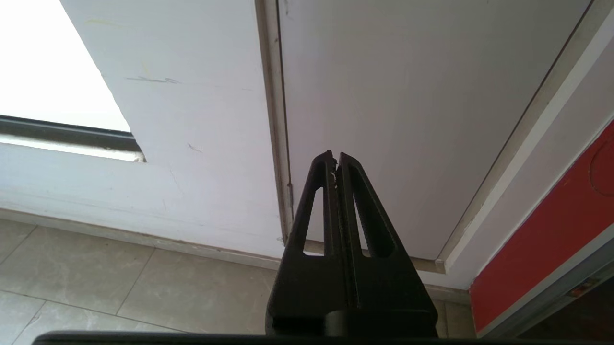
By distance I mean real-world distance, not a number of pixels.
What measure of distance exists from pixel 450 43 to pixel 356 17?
17.7cm

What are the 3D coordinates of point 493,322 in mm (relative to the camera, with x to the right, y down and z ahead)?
(515, 405, 854)

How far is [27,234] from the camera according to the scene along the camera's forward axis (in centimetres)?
134.2

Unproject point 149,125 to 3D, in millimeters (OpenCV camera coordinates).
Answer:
(-407, -130, 808)

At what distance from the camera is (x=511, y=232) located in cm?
81.6

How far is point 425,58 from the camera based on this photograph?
592 mm

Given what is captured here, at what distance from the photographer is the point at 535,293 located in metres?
0.70

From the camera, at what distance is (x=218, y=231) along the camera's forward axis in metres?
1.13

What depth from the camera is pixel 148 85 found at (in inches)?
28.21

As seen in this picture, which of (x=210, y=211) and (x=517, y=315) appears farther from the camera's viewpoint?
(x=210, y=211)

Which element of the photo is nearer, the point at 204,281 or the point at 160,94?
the point at 160,94

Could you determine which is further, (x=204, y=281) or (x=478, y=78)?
(x=204, y=281)

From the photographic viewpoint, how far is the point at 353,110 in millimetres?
706

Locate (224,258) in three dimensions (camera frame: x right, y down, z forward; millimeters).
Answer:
(-325, 328, 1237)

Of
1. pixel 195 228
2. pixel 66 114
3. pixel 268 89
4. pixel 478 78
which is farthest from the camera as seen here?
pixel 195 228

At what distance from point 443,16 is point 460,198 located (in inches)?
18.86

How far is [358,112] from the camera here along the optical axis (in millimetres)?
707

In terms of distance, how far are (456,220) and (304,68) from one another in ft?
2.00

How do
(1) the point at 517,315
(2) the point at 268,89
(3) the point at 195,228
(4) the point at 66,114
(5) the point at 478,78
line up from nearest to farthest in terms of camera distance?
(5) the point at 478,78
(2) the point at 268,89
(1) the point at 517,315
(4) the point at 66,114
(3) the point at 195,228

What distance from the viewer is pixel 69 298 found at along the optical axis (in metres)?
1.16

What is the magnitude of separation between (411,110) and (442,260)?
1.986 feet

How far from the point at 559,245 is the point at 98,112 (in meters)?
1.20

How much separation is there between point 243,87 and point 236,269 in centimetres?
80.0
